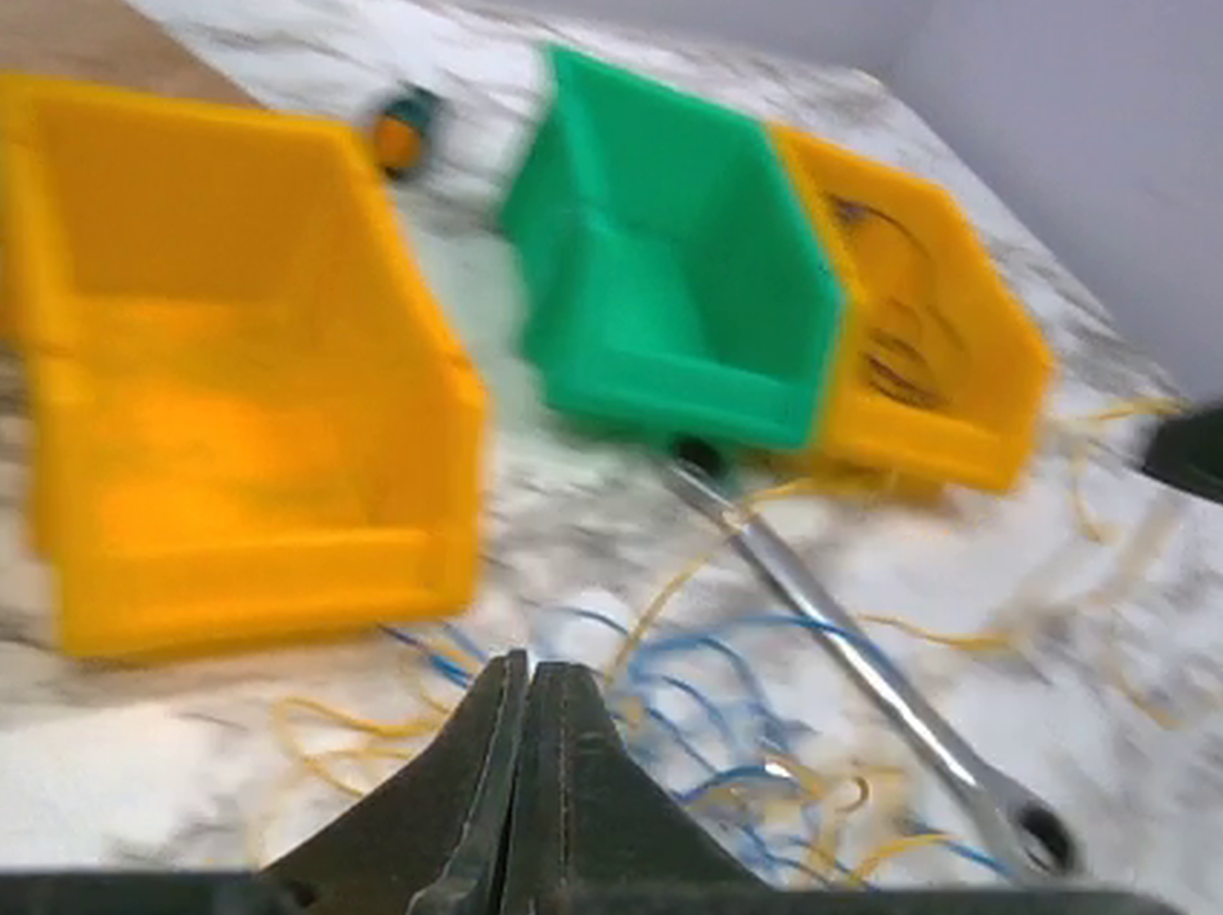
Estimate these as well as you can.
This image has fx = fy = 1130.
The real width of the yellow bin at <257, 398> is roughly 0.121 m.
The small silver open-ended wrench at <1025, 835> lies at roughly 0.414 m from the camera.
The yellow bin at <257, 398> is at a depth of 0.402 m.
